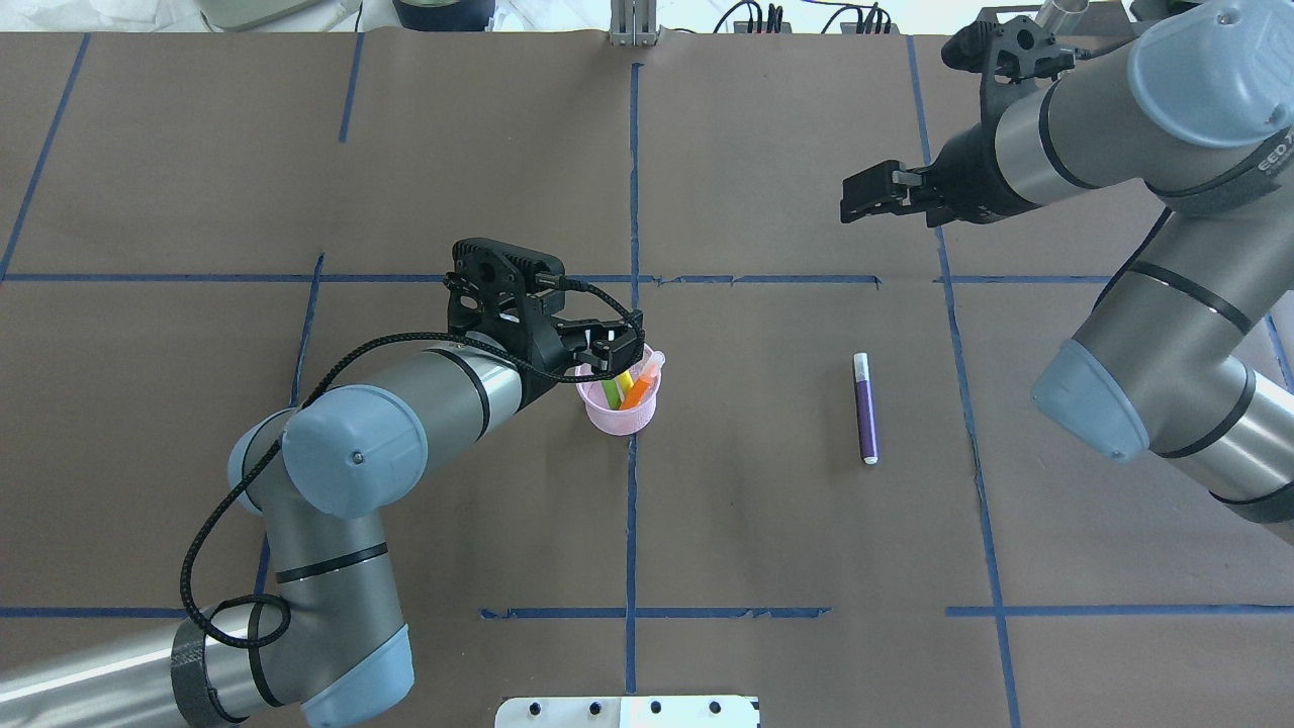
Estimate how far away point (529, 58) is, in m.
1.02
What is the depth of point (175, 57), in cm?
102.1
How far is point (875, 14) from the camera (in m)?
1.14
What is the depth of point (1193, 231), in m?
0.42
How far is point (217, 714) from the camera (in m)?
0.46
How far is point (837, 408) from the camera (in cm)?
84.0
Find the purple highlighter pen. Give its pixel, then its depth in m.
(867, 417), 0.827 m
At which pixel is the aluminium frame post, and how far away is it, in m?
(633, 22), 0.993 m
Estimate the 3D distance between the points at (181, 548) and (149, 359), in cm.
24.2
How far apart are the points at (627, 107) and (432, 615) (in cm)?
69.9
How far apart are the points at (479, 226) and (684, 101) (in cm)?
34.1
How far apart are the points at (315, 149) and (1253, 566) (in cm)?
125.6
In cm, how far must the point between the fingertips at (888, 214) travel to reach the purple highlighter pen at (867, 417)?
26.3
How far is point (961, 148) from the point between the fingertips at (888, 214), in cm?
15.0
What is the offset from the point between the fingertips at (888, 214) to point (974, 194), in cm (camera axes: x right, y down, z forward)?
1.1, 1.7, -15.0
